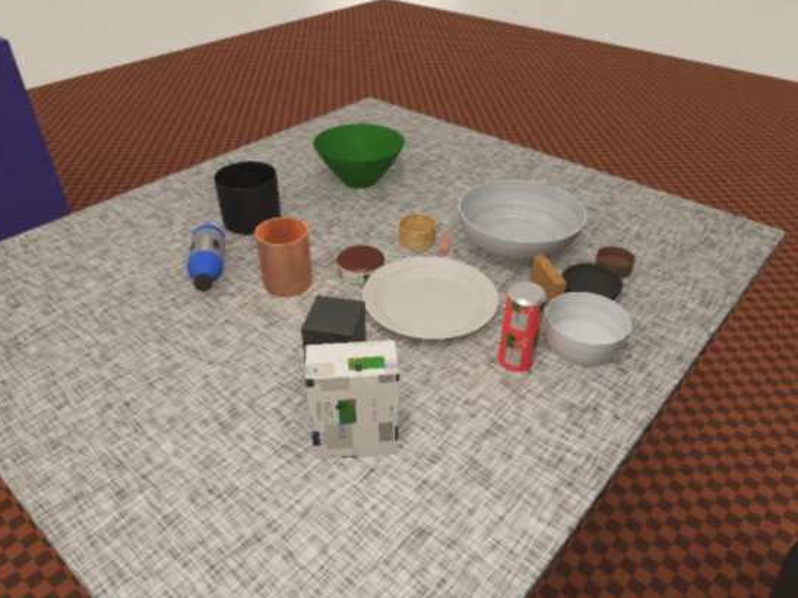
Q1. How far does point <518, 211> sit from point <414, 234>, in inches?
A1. Roughly 9.3 inches.

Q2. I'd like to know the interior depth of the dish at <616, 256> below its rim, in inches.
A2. Roughly 0.8 inches.

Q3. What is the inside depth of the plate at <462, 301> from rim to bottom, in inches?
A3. Roughly 0.8 inches.

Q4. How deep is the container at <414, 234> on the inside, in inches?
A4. Roughly 1.4 inches.

